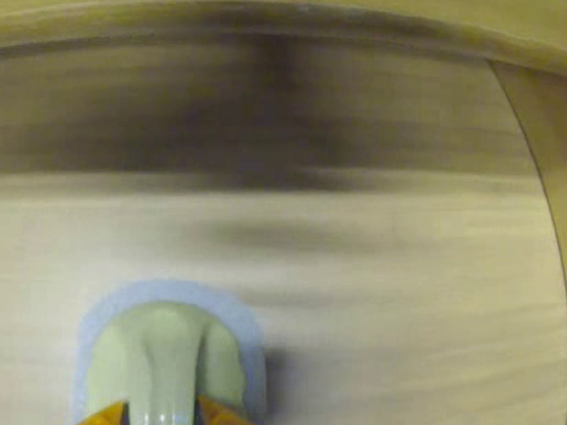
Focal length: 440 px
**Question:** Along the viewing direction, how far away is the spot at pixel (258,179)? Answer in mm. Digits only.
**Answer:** 207

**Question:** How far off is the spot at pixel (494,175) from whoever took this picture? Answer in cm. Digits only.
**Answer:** 24.2

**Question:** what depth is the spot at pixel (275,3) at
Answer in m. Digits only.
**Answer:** 0.105

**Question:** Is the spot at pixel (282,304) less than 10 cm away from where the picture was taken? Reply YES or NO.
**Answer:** NO

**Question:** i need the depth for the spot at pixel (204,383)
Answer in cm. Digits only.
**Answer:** 13.3

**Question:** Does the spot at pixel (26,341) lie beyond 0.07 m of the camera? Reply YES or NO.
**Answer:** YES

